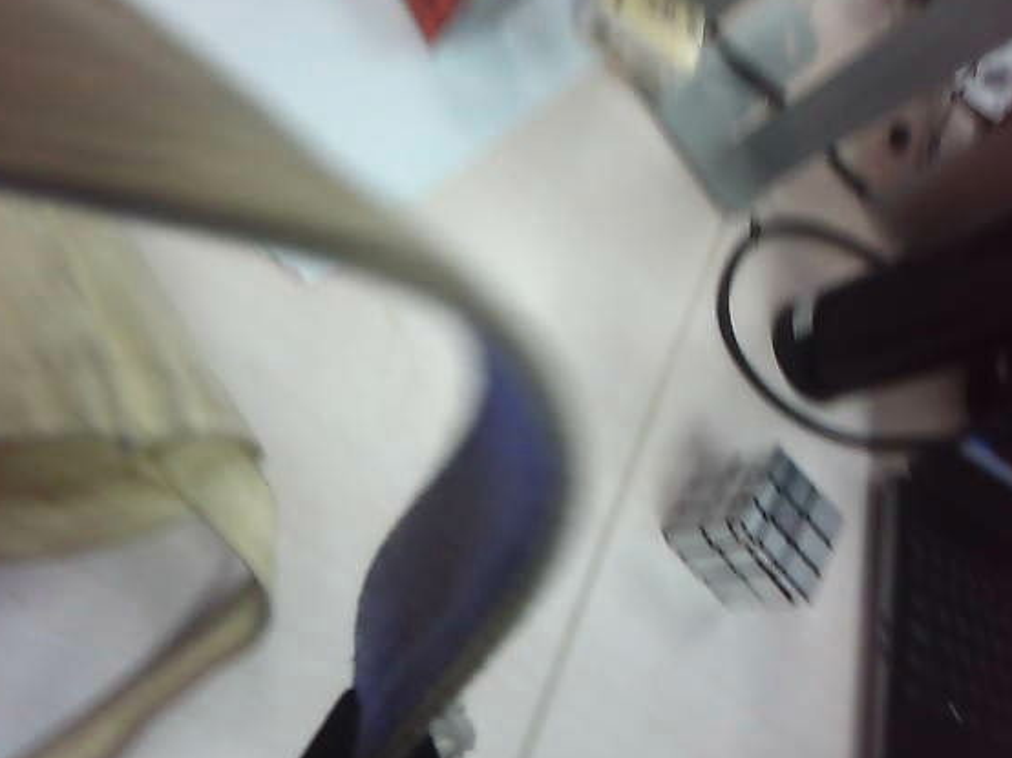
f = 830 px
the silver cube near <755, 530> grip opening: 0.082 m
straight-line distance the silver cube near <755, 530> to the keyboard near <956, 660>: 0.223 m
